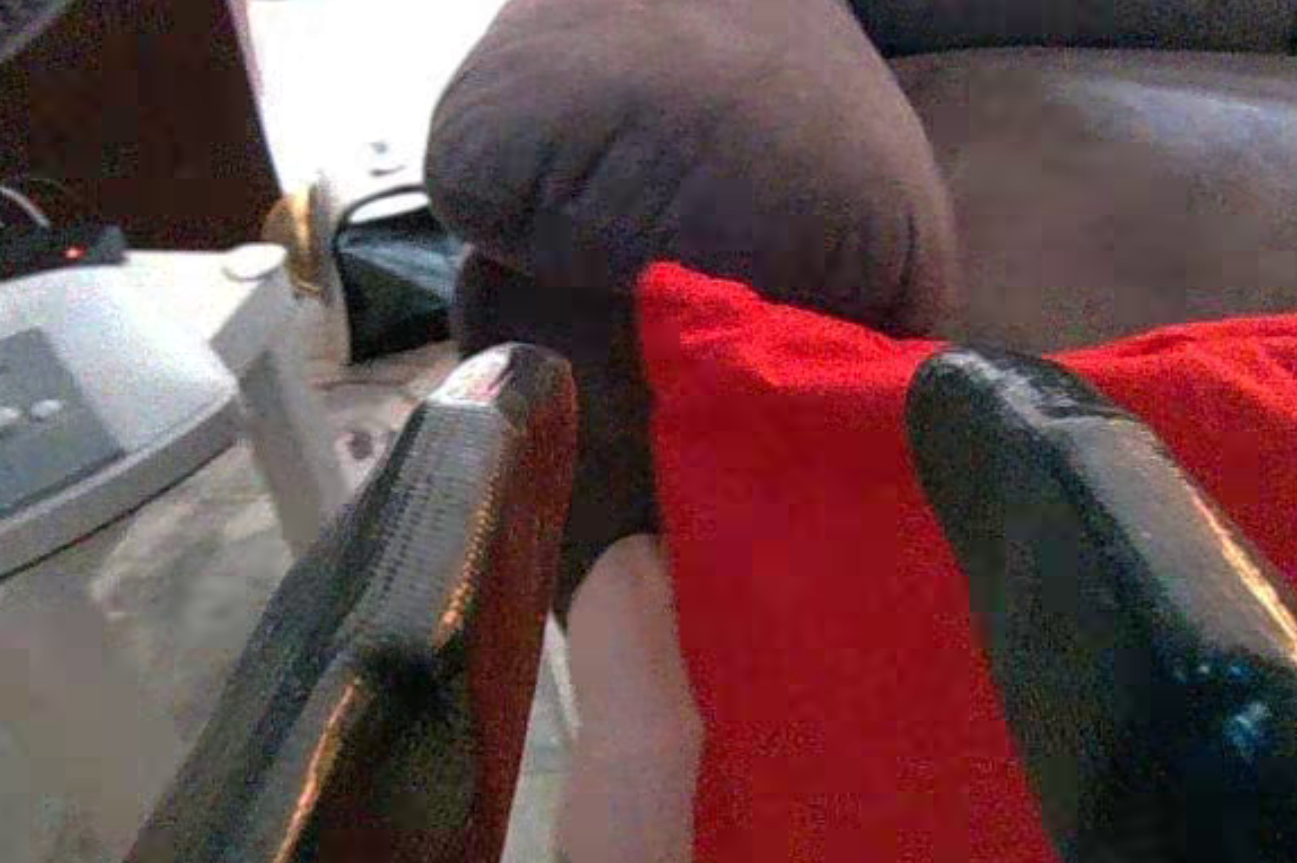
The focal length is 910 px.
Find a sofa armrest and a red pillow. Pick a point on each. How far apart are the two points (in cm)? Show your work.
Sofa armrest: at (683, 98), depth ~ 39.9 cm
Red pillow: at (798, 651), depth ~ 36.3 cm
Difference in the image plane ~ 23.6 cm
Depth difference = 39.9 - 36.3 = 3.6 cm
Total distance = sqrt(difference in the image plane**2 + depth difference**2) = sqrt(23.6**2 + 3.6**2) = 23.9 cm
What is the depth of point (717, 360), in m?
0.35
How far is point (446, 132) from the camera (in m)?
0.40
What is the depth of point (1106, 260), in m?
0.52
